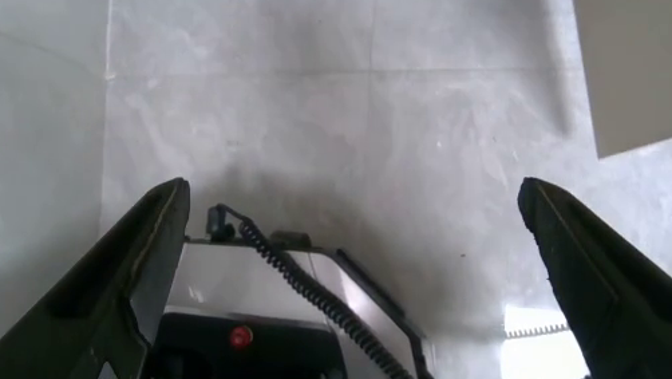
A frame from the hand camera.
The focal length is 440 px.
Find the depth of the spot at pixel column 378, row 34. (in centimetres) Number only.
77.9

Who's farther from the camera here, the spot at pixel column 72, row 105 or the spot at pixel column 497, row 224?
spot at pixel column 72, row 105

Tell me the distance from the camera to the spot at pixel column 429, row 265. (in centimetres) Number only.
74.7

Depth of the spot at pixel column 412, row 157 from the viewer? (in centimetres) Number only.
75.6

